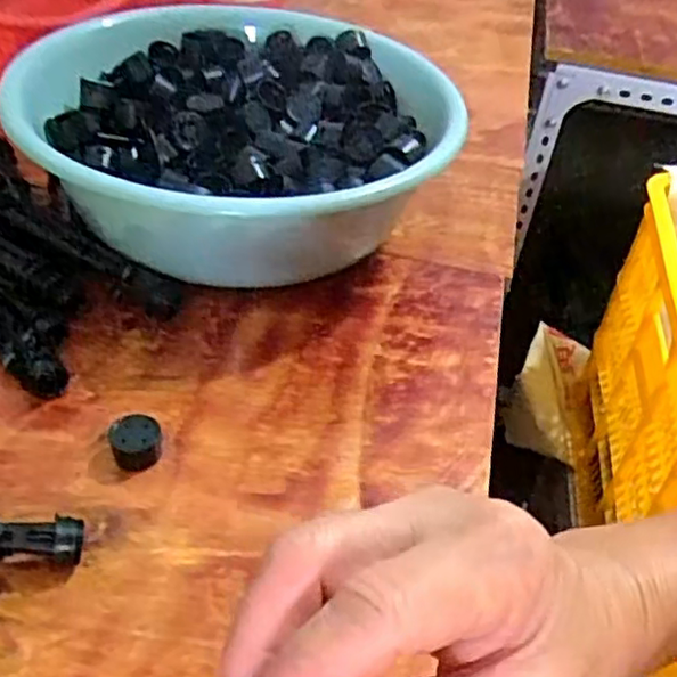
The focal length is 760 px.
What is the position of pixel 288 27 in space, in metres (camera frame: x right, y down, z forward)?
(-0.040, -0.253, 0.631)

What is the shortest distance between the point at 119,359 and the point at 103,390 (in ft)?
0.089

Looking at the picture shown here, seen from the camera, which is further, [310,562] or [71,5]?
[71,5]

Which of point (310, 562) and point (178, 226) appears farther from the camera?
point (178, 226)

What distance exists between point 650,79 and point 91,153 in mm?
663

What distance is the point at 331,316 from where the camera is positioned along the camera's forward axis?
0.501 m

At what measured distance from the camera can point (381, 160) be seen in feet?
1.568

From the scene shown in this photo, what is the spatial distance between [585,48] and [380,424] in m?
0.701

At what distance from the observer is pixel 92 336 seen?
0.469 meters

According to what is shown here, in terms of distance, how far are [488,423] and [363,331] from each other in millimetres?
105

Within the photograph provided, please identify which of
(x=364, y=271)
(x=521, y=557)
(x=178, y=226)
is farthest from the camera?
(x=364, y=271)

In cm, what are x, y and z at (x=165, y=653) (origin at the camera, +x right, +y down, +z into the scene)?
(-7.4, 13.4, 32.4)

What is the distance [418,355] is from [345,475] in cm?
10.9

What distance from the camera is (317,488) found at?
39.5cm

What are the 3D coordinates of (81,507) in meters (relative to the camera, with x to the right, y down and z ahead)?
(-0.126, 0.083, 0.376)

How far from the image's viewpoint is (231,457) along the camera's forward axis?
0.409 m

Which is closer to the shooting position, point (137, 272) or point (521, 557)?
point (521, 557)

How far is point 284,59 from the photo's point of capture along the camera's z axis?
1.974 feet

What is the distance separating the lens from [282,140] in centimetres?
54.0

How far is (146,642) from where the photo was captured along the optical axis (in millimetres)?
327

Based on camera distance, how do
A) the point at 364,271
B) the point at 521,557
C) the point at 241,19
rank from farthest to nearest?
the point at 241,19 > the point at 364,271 > the point at 521,557

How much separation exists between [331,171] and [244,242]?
78 millimetres

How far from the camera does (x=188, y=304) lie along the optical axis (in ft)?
1.620
